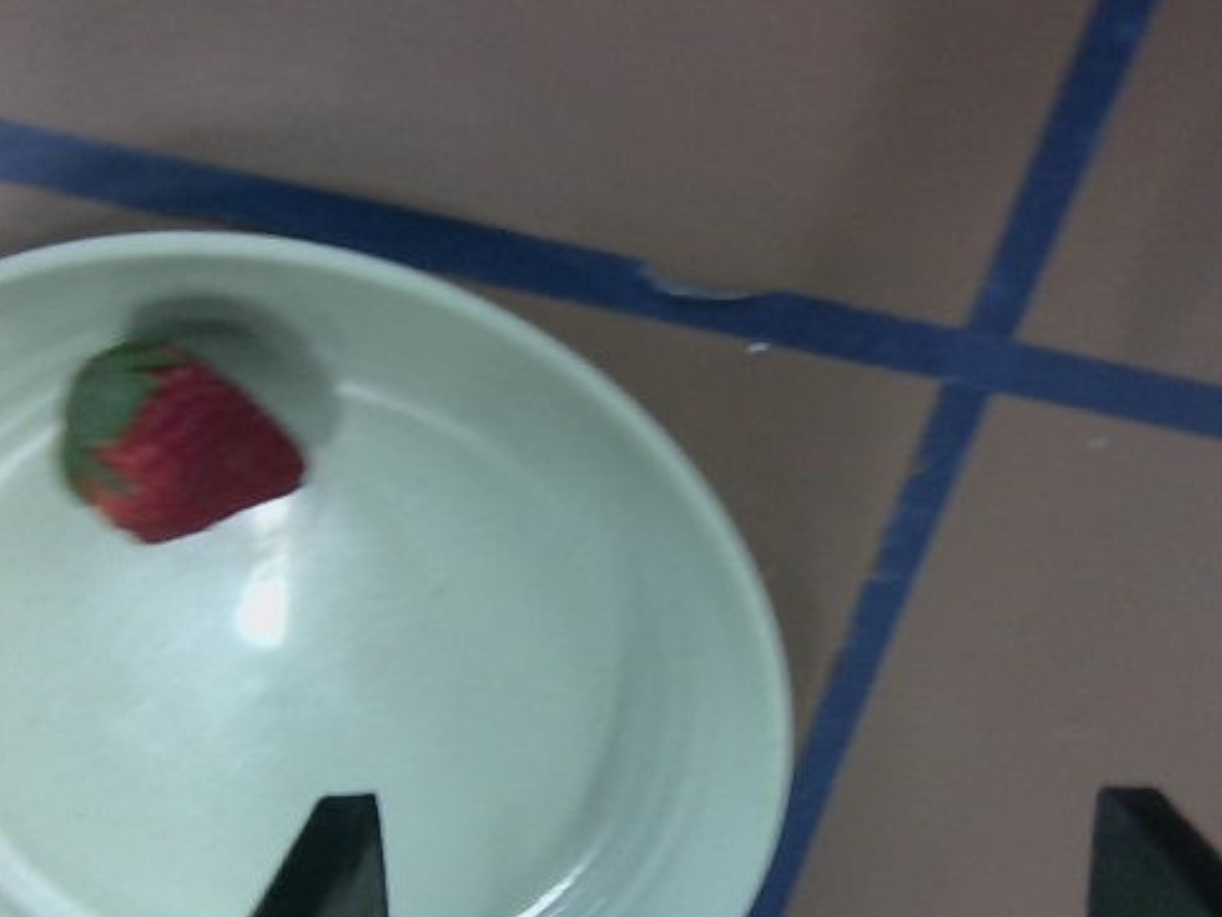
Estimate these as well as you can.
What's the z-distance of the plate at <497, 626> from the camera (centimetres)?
22.7cm
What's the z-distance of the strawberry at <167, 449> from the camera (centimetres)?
19.1cm
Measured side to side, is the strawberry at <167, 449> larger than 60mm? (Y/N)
N
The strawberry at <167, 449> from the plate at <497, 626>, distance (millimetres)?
68mm
